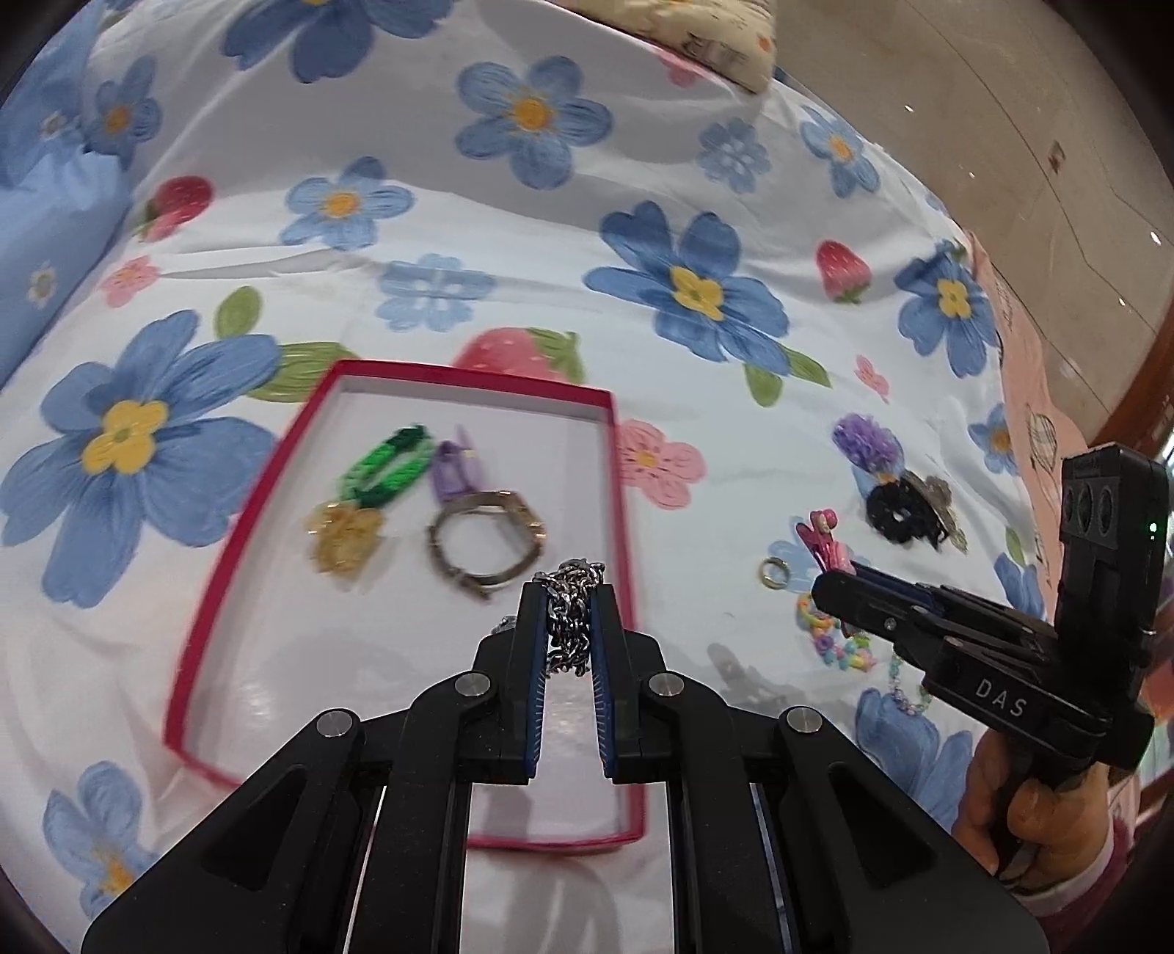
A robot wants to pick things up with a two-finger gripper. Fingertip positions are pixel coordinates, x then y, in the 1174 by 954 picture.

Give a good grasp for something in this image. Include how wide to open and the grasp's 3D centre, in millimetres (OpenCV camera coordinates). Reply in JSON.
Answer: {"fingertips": [[354, 454], [489, 471]], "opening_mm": 90, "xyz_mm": [-93, -13, 278]}

